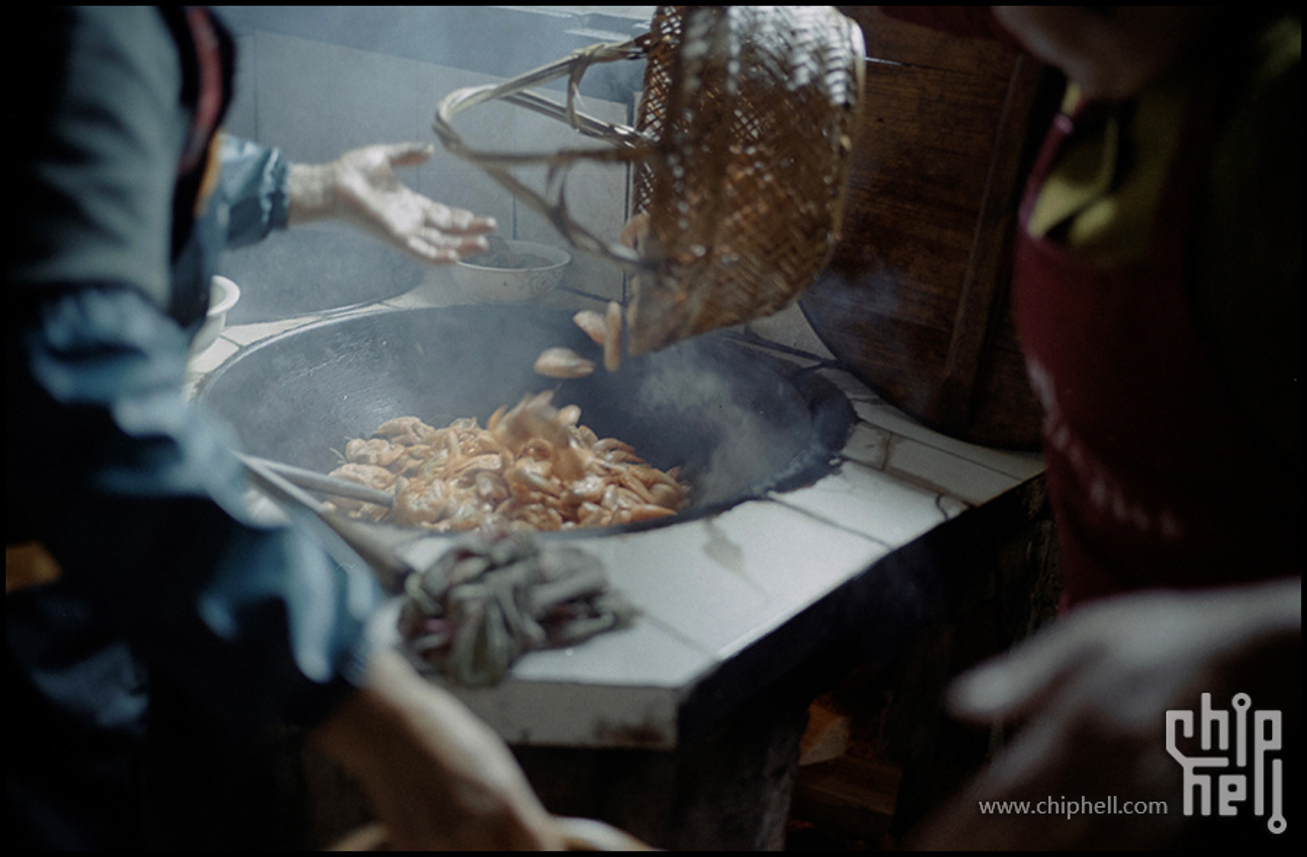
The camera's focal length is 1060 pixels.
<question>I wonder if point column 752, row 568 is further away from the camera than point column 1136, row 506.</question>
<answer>yes</answer>
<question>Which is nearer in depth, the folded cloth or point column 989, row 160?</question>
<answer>the folded cloth</answer>
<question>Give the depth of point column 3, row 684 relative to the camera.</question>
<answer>791 mm</answer>
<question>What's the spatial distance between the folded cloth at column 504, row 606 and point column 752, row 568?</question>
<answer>245 mm</answer>
